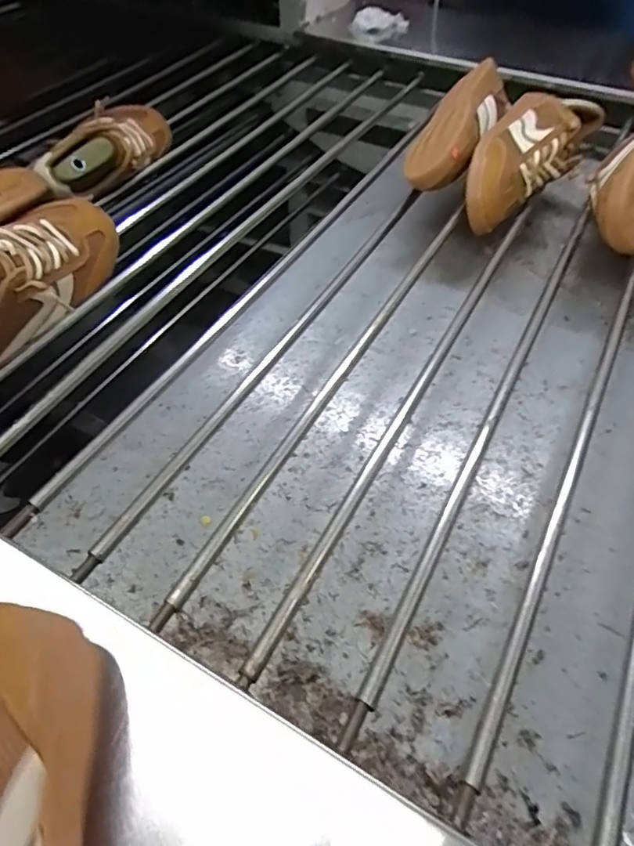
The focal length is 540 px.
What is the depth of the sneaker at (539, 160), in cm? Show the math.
Edge pixels: (471, 230), (596, 104)
Actual size across the view ≈ 20.3 cm
Size in pixels = √((596 − 471)² + (230 − 104)²) = 177 px
Depth = focal length × actual size / size in pixels = 540 × 20.3 / 177 = 61.9 cm
